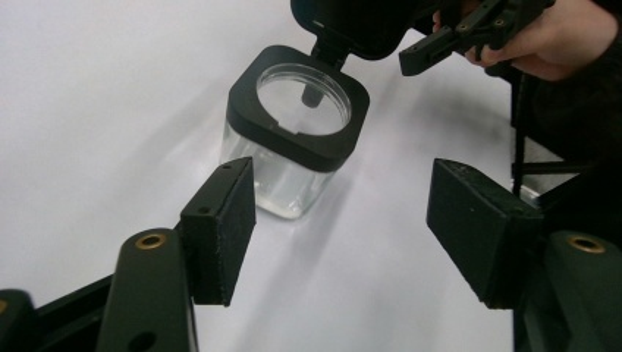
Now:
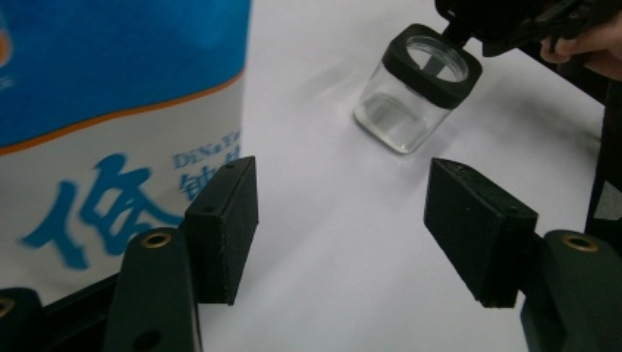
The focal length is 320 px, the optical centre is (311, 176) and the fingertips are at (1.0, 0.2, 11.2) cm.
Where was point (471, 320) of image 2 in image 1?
out of view
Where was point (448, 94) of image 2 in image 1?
[323, 157]
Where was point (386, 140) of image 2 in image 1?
[268, 206]
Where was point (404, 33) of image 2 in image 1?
[253, 66]
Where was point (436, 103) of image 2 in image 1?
[312, 168]
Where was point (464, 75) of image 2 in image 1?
[347, 112]
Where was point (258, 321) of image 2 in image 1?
out of view
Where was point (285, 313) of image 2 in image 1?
out of view
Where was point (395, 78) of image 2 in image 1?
[251, 141]
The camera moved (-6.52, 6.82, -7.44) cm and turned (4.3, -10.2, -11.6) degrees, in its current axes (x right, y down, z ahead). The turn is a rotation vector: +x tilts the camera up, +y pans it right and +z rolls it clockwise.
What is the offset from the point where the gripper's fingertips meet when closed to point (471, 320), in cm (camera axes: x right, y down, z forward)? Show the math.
Match in image 1: out of view, so can't triangulate
Depth by eye ≈ 22.8 cm
Right of the camera ≈ 11.6 cm
Down from the camera ≈ 10.4 cm
From the fingertips = (right, down, depth) − fingertips = (11.6, 10.4, 22.8) − (1.0, 0.2, 11.2) = (10.6, 10.2, 11.6) cm
Between the fingers? no
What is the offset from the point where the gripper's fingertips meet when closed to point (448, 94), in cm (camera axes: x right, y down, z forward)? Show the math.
Match in image 1: (323, 157)
Lens distortion: small
Without the rotation = (323, 157) rotated by (-4.3, 10.2, 11.6) degrees = (382, 189)
Parallax in y = 189 − 94 = 95 px
Pixels from centre = 189 − 176 = 13 px
Depth = (focal length × move down − pixels from centre × move ahead) ÷ parallax = (320 × 6.82 − 13 × (-7.44)) ÷ 95 = (2182.4 − (-96.72)) ÷ 95 = 2279.12 ÷ 95 = 24.0 cm
Right of the camera = (x − centre x) × depth ÷ focal length = (448 − 311) × 24.0 ÷ 320 = 10.3 cm
Down from the camera = (y − centre y) × depth ÷ focal length = (94 − 176) × 24.0 ÷ 320 = -6.2 cm
From the fingertips = (right, down, depth) − fingertips = (10.3, -6.2, 24.0) − (1.0, 0.2, 11.2) = (9.3, -6.4, 12.8) cm
Between the fingers? no
